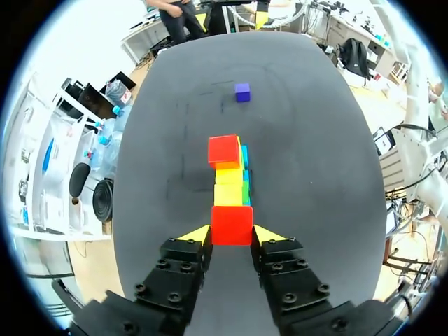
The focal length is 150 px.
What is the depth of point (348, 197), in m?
0.219
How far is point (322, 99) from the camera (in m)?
0.283
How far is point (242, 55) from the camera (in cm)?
35.9
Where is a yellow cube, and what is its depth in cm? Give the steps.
Pixel: (227, 194)
Opposite edges: (214, 194), (242, 194)
Apparent size = 242 - 214 = 28 px
Real size ≈ 3.2 cm
Distance = focal length × real size / apparent size = 150 × 3.2 / 28 = 17.1 cm
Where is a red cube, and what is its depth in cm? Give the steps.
Pixel: (225, 146)
Opposite edges: (208, 153), (239, 151)
Apparent size = √((239 - 208)² + (153 - 151)²) = 31 px
Real size ≈ 3.3 cm
Distance = focal length × real size / apparent size = 150 × 3.3 / 31 = 16.0 cm
